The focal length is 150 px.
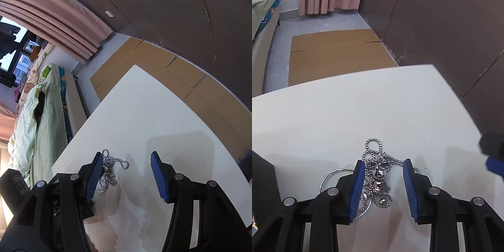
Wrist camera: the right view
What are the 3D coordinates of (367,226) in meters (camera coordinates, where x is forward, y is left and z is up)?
(0.121, 0.012, -0.096)

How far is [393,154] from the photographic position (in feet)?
0.533

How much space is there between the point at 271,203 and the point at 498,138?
0.598ft

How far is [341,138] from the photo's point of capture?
0.520 feet

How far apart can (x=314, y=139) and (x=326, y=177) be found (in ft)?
0.141

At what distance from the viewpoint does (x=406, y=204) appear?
13.9 cm

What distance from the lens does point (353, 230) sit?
0.116 m

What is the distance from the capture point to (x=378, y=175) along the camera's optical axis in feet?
0.479

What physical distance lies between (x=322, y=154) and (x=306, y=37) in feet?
3.879

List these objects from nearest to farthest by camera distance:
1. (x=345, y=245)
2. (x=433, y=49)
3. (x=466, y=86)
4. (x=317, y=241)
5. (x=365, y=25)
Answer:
(x=317, y=241), (x=345, y=245), (x=466, y=86), (x=433, y=49), (x=365, y=25)

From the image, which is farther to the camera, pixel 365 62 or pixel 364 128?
pixel 365 62

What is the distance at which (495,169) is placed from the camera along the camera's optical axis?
0.116m

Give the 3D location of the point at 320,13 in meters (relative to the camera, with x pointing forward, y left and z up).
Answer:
(1.170, 0.628, 1.173)

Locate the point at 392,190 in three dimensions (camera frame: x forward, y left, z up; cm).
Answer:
(14.3, -1.4, -6.6)

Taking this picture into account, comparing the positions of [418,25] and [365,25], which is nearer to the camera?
[418,25]

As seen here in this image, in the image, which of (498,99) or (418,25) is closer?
(498,99)

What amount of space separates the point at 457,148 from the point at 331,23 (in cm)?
142.0

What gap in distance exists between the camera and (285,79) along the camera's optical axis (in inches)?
28.10

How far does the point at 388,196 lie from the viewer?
0.139 m

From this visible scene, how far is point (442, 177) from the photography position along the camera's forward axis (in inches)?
6.32

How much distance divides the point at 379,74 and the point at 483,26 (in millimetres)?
514

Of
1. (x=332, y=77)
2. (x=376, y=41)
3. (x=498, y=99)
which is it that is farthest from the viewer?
(x=376, y=41)

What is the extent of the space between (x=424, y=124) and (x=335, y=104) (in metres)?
0.117
